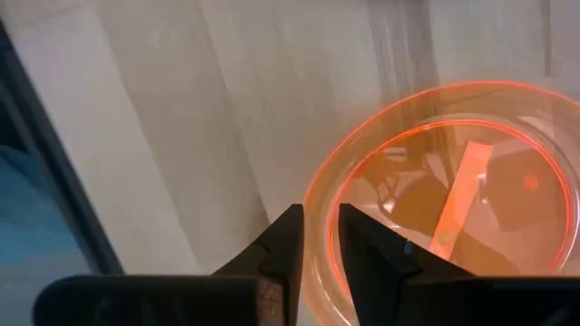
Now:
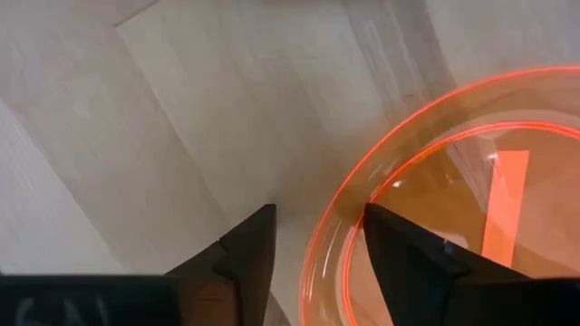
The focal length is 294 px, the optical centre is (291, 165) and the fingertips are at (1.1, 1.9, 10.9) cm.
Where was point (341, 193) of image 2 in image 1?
[335, 154]
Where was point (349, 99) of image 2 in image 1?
[357, 77]
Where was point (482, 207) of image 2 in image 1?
[446, 185]
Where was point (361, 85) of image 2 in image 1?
[368, 68]
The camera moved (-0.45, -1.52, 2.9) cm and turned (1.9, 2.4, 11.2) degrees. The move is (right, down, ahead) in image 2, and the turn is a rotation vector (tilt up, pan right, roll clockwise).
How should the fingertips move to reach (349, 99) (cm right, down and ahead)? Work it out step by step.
Same point in image 1: (357, 77)
Lens distortion: small
With the camera's turn undone = (357, 77) rotated by (-1.9, -2.4, -11.2) degrees = (327, 78)
Disparity in x = 327 - 349 = -22 px
Pixels from centre = 327 - 291 = 36 px
Depth = (focal length * move right - pixels from centre * move ahead) / disparity = (294 * (-0.45) - 36 * 2.9) / (-22) = (-132.3 - 104.4) / (-22) = -236.7 / (-22) = 10.8 cm
Right of the camera = (x - centre x) * depth / focal length = (349 - 291) * 10.8 / 294 = 2.1 cm
Down from the camera = (y - centre y) * depth / focal length = (99 - 165) * 10.8 / 294 = -2.4 cm
From the fingertips = (right, down, depth) - fingertips = (2.1, -2.4, 10.8) - (1.1, 1.9, 10.9) = (1.0, -4.3, -0.1) cm
Would the fingertips close on that exact spot? no
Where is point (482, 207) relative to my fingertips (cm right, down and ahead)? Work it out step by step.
Same point in image 1: (446, 185)
Lens distortion: small
With the camera's turn undone = (446, 185) rotated by (-1.9, -2.4, -11.2) degrees = (433, 165)
Disparity in x = 433 - 482 = -49 px
Pixels from centre = 433 - 291 = 142 px
Depth = (focal length * move right - pixels from centre * move ahead) / disparity = (294 * (-0.45) - 142 * 2.9) / (-49) = (-132.3 - 411.8) / (-49) = -544.1 / (-49) = 11.1 cm
Right of the camera = (x - centre x) * depth / focal length = (482 - 291) * 11.1 / 294 = 7.2 cm
Down from the camera = (y - centre y) * depth / focal length = (207 - 165) * 11.1 / 294 = 1.6 cm
From the fingertips = (right, down, depth) - fingertips = (7.2, 1.6, 11.1) - (1.1, 1.9, 10.9) = (6.1, -0.3, 0.2) cm
Would the fingertips close on that exact spot? no
